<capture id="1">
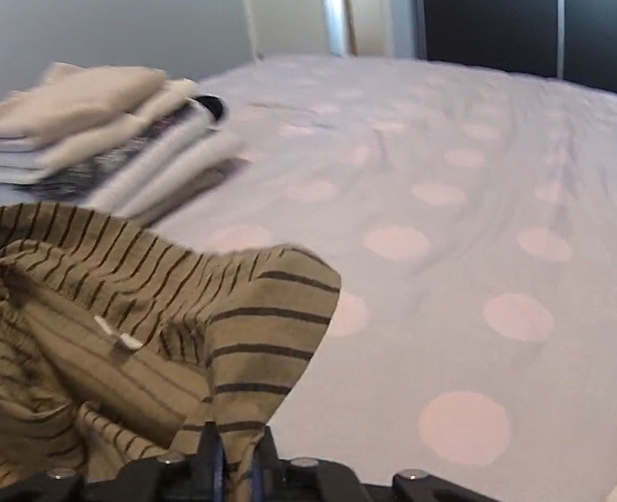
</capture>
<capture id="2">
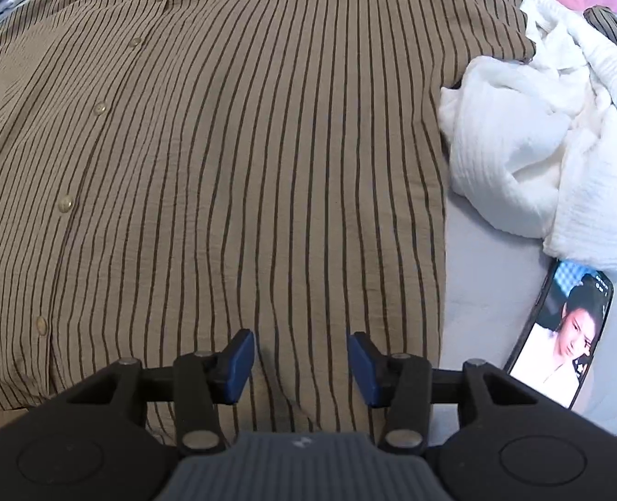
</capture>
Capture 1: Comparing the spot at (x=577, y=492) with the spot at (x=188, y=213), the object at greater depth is the spot at (x=188, y=213).
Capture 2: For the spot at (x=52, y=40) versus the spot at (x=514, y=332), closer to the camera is the spot at (x=514, y=332).
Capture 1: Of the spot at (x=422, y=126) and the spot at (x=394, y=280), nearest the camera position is the spot at (x=394, y=280).
